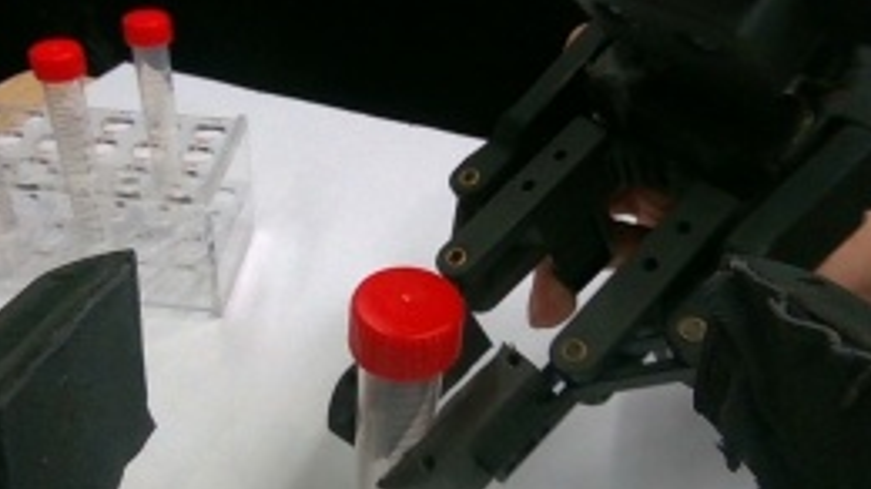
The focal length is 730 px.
Confirm or deny: the red cap at [407, 306] is wider than 1.4 inches. Answer yes or no. -> No
Depth reading at the red cap at [407, 306]? A rough figure will do. Write numbers in words. -> Five inches
